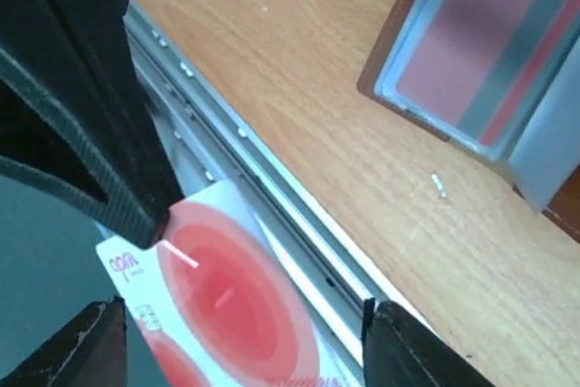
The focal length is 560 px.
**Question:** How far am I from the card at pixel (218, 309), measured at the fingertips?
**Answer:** Distance from the claw tips to the card at pixel (218, 309) is estimated at 0.039 metres.

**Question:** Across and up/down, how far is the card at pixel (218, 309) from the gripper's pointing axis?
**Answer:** Aligning the claw with the card at pixel (218, 309) in the end effector's frame takes 0.006 metres to the left and 0.024 metres down.

